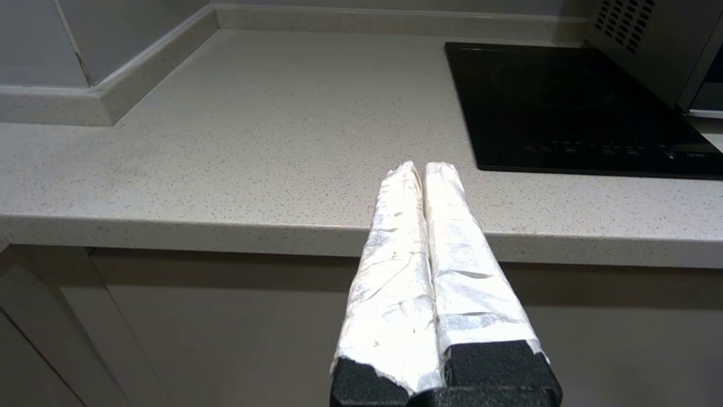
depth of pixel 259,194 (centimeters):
43.5
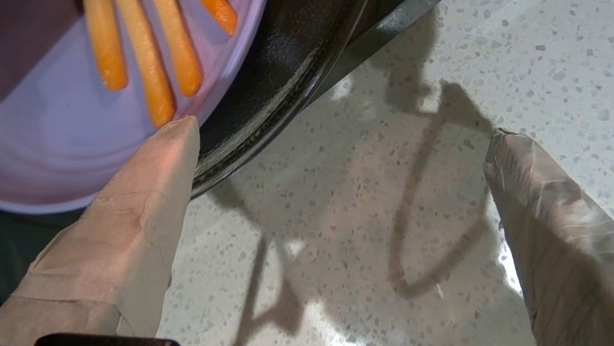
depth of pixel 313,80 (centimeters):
15.0
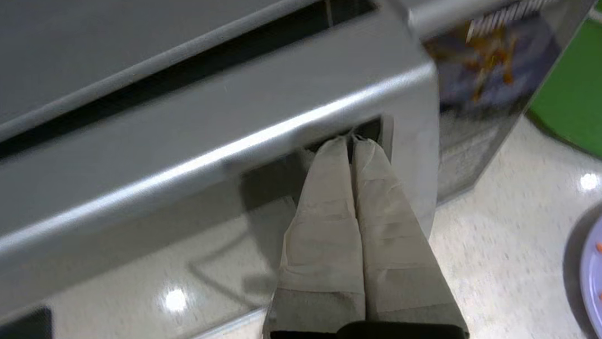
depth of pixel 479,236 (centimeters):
35.2
